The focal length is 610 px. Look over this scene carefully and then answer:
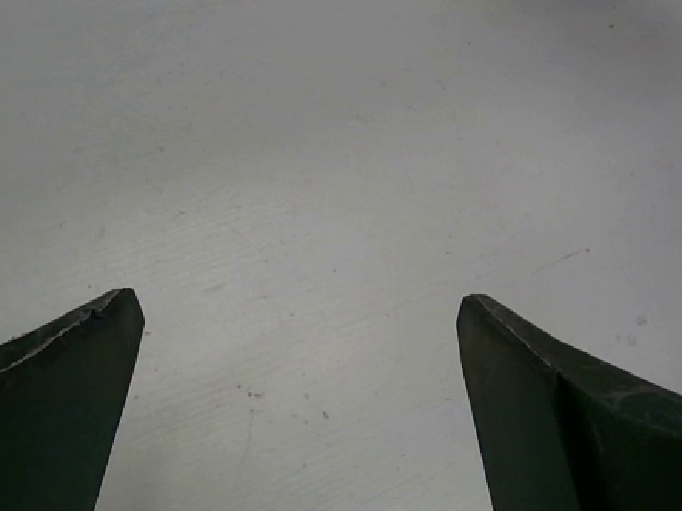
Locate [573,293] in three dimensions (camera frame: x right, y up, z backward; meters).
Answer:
(0.129, -0.021, -0.341)

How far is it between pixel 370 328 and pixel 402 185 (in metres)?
0.088

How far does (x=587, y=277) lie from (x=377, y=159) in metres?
0.136

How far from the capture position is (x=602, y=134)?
1.310 ft

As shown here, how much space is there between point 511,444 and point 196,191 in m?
0.233

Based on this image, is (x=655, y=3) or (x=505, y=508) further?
(x=655, y=3)

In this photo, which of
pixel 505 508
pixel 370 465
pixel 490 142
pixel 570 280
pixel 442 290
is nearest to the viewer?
pixel 505 508

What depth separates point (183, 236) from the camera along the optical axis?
29.6cm

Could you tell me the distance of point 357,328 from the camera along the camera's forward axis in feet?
0.982

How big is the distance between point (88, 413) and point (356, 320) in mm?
191

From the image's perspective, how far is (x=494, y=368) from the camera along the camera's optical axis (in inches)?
4.76

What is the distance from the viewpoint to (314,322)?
0.968ft

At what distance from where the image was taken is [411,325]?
30.8 cm

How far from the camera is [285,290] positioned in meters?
0.298

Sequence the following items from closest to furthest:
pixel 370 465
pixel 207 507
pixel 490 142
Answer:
pixel 207 507
pixel 370 465
pixel 490 142

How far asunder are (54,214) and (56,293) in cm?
4.1

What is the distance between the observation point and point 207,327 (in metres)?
0.281

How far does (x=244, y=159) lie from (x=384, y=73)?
0.112 m

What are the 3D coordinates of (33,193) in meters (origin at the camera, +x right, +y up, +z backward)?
(-0.149, 0.030, -0.285)

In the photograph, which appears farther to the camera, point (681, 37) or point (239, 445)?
point (681, 37)

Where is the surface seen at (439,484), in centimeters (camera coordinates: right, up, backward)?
(4.5, -10.4, -27.8)

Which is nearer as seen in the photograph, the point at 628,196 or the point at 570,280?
the point at 570,280

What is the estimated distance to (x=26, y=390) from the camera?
3.72 inches
